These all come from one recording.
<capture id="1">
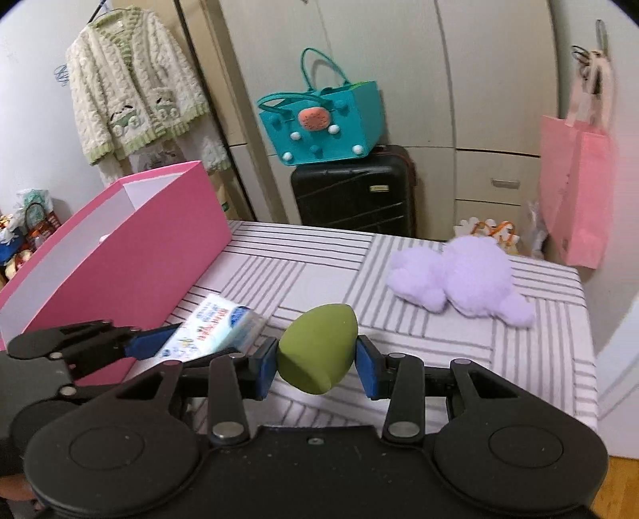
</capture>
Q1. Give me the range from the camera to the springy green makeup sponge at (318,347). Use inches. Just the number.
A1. 5.1

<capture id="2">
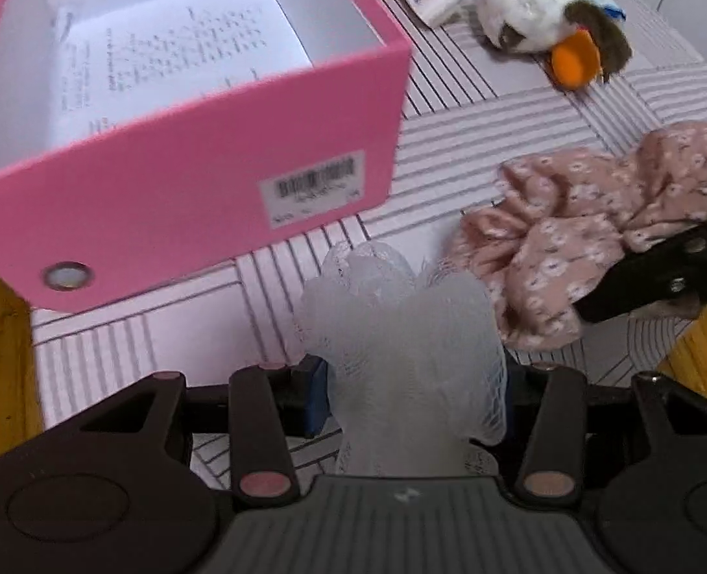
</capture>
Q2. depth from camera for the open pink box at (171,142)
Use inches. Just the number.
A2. 6.2

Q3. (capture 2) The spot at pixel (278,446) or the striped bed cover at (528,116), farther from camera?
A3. striped bed cover at (528,116)

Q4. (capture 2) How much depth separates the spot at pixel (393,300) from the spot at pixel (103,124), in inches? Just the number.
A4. 6.2

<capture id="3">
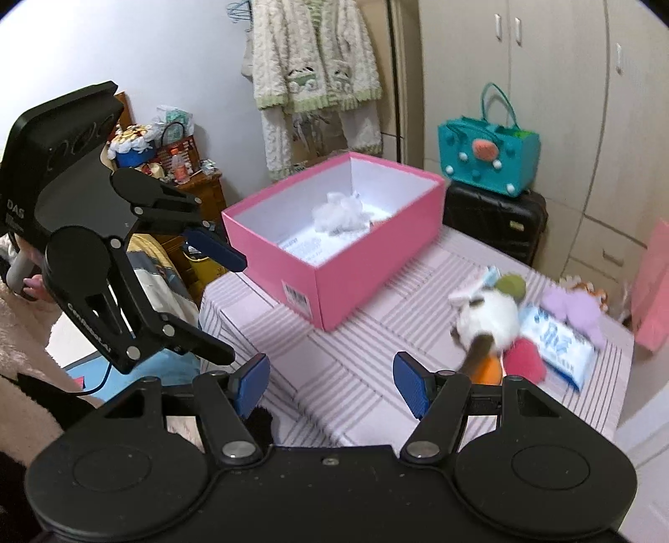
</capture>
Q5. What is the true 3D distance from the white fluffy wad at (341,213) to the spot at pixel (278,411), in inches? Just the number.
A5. 13.3

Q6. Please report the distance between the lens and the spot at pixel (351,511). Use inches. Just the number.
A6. 1.6

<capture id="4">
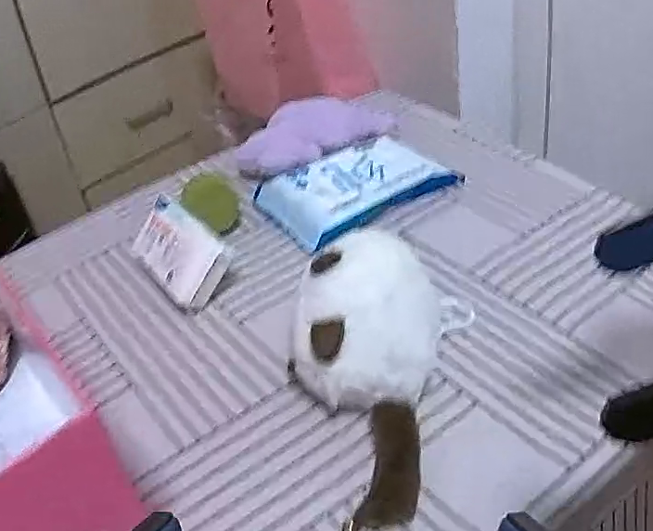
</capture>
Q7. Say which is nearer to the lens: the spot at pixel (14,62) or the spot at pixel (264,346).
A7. spot at pixel (264,346)

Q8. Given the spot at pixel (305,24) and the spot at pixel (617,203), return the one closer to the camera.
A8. spot at pixel (617,203)

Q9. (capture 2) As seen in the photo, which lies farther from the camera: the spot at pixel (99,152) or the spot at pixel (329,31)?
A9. spot at pixel (329,31)

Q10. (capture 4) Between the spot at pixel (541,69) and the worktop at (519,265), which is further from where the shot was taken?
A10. spot at pixel (541,69)

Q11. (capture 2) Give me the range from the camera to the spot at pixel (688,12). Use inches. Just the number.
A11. 25.4

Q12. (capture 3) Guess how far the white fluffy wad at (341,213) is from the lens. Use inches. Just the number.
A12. 20.6

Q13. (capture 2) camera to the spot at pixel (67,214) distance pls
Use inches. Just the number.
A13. 6.5

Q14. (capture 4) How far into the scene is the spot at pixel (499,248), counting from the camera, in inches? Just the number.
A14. 16.7

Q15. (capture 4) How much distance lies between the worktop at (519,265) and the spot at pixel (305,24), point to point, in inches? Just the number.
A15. 22.6

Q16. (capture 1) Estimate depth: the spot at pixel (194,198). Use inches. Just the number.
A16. 11.6

